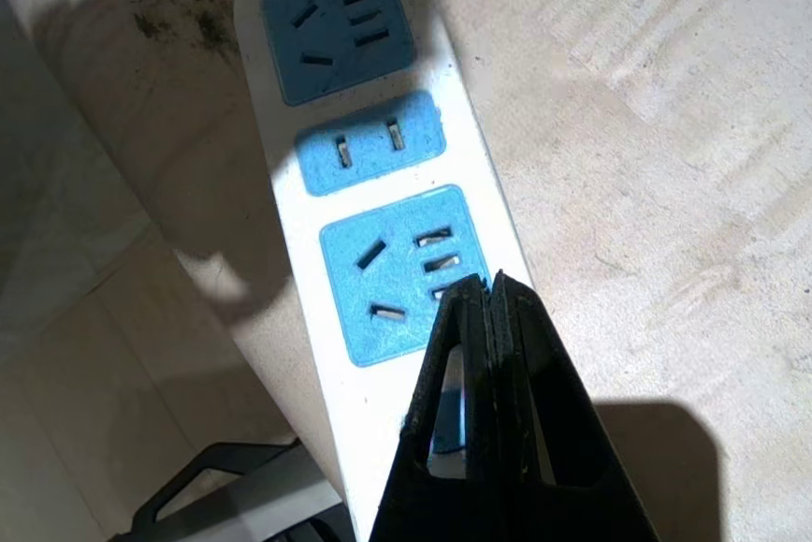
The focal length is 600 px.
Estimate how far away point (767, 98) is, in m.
0.12
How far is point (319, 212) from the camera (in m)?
0.13
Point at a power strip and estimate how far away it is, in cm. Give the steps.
Location: (388, 193)
Endpoints: (292, 267), (509, 217)
Span in pixels = √((509 − 292)² + (267 − 217)²) = 223 px
Physical span ≈ 4.8 cm
Depth = focal length × physical span ÷ span in pixels = 600 × 4.8 ÷ 223 = 12.9 cm
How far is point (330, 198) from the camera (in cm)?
13.2
